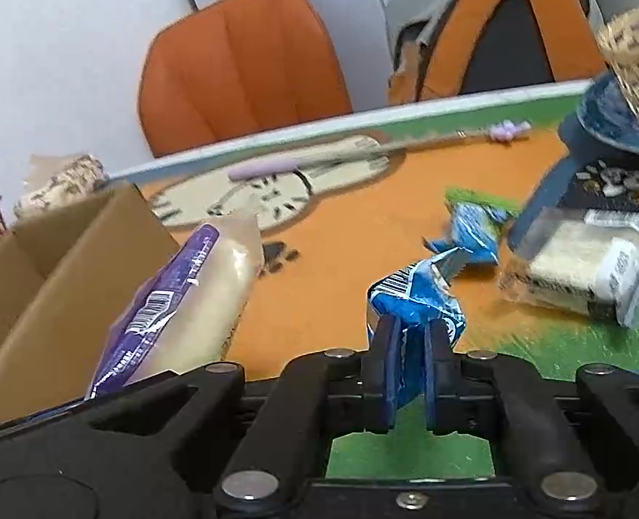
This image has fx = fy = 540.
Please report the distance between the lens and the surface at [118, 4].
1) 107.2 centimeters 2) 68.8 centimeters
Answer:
1
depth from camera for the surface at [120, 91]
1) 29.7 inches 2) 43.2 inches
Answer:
2
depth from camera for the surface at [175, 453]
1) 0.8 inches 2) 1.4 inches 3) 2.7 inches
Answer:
3
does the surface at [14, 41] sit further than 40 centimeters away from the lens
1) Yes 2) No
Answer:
1
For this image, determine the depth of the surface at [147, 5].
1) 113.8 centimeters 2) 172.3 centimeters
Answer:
1
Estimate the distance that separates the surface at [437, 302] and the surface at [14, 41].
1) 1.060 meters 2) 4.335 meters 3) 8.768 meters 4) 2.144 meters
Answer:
1
